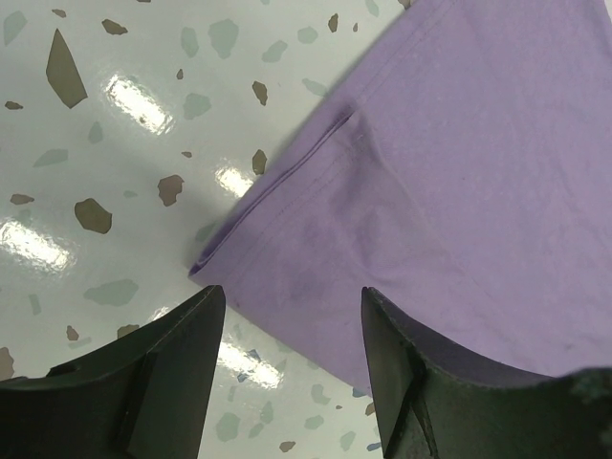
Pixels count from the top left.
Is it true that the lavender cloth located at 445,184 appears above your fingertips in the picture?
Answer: yes
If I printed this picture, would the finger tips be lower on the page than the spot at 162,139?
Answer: yes
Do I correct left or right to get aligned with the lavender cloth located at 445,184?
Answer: right
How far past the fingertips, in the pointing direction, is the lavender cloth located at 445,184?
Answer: roughly 0.119 m
